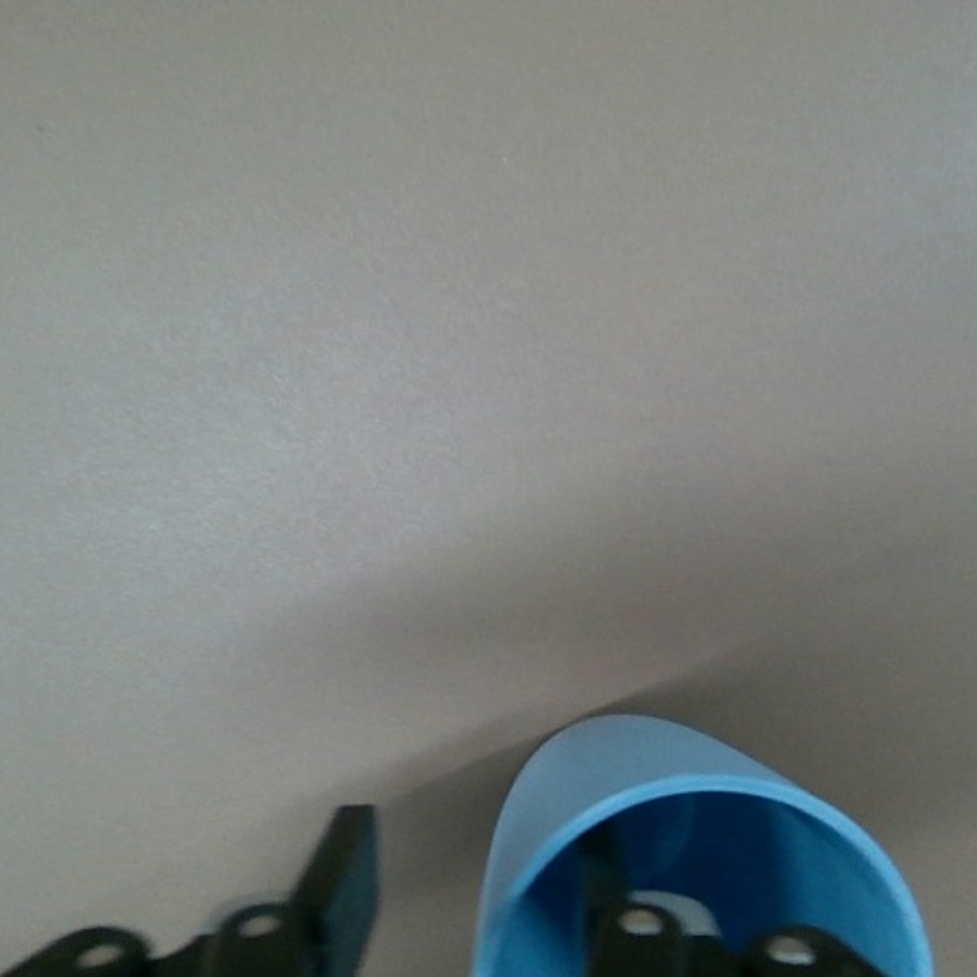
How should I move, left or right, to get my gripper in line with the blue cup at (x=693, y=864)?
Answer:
Right.
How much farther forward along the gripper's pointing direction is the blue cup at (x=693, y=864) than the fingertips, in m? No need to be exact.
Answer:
Approx. 0.06 m.
